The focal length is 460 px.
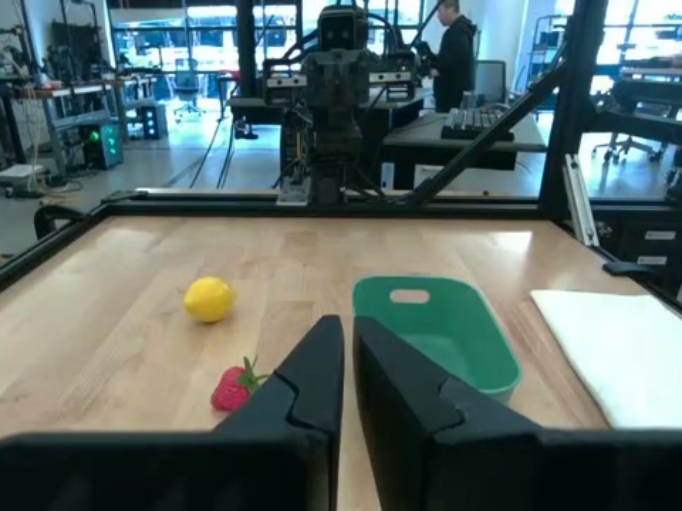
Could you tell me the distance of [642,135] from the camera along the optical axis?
85.4 cm

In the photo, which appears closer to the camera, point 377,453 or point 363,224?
point 377,453

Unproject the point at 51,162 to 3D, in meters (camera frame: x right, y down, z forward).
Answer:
(-2.514, -0.810, 3.812)

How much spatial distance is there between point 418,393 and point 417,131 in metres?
1.168

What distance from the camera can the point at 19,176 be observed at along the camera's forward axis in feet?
11.024

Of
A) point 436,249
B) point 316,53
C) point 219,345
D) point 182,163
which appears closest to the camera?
point 219,345

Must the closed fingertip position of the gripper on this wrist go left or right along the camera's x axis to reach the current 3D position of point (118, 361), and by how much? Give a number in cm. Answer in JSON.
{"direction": "left", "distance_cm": 18.9}

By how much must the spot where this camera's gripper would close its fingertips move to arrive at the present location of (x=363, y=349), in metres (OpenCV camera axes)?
(0.002, -0.001, -0.017)

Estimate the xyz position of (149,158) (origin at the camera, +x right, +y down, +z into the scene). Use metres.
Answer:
(-1.862, -0.946, 4.350)

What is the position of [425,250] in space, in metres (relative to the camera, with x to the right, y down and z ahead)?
(0.109, -0.006, 0.613)

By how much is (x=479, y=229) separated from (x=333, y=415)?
667 millimetres

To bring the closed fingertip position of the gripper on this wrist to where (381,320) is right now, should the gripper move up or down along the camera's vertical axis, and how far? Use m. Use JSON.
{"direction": "down", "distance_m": 0.037}

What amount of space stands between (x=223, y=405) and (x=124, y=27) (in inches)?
199.15

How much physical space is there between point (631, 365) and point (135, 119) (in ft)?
16.843

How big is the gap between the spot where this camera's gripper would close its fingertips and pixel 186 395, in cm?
26.9

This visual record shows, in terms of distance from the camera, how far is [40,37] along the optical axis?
12.540 ft

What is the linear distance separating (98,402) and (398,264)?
0.363 meters

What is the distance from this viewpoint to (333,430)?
6.0 cm

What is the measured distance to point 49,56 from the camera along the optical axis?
3646 mm

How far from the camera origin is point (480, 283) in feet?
1.741

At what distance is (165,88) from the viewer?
460.5 centimetres

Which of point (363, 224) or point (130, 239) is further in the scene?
point (363, 224)

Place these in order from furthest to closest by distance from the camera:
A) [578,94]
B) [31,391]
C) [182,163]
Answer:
[182,163]
[578,94]
[31,391]

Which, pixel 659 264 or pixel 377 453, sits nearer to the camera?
pixel 377 453

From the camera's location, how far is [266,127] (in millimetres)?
1296

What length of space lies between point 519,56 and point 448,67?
5.797 feet

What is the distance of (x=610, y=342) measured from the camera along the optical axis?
410 millimetres
